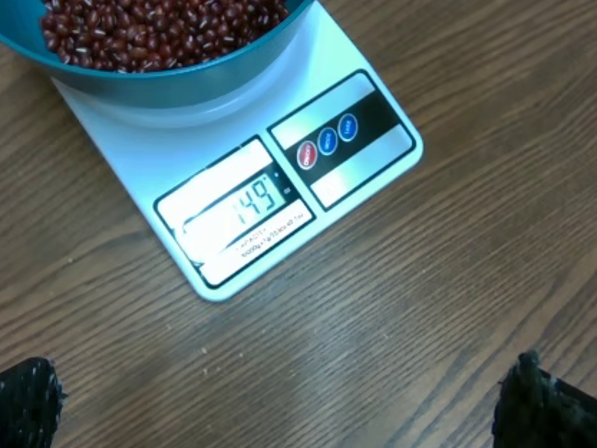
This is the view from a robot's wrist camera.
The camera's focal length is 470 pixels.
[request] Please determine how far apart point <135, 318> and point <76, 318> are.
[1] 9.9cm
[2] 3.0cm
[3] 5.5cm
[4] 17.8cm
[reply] [2]
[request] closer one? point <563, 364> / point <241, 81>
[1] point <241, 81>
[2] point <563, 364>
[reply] [1]
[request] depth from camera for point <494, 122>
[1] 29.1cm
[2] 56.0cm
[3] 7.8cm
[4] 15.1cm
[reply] [1]
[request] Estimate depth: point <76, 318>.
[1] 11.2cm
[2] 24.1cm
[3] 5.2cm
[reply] [2]
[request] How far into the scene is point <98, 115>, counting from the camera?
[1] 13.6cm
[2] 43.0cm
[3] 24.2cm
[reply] [3]
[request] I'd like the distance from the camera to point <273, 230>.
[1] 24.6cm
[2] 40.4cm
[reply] [1]
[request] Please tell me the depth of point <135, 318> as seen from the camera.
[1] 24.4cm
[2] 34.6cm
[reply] [1]
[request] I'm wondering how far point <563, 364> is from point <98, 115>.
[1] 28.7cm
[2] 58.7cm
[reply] [1]
